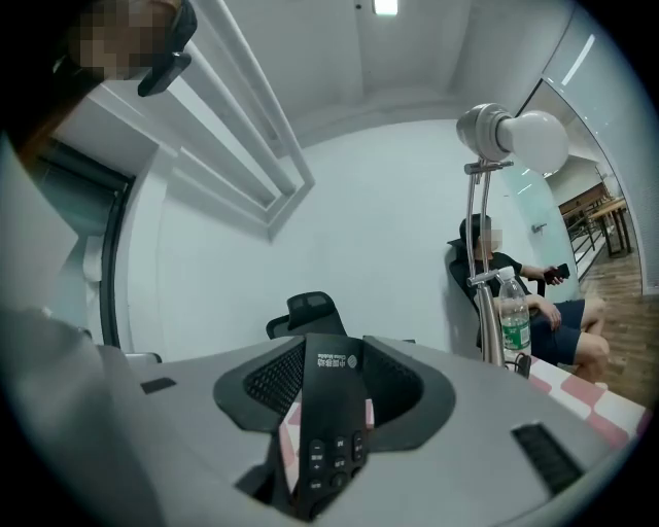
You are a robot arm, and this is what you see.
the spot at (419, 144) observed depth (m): 1.208
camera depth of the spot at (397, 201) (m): 1.158
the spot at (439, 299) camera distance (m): 0.991
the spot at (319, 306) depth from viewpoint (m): 0.946
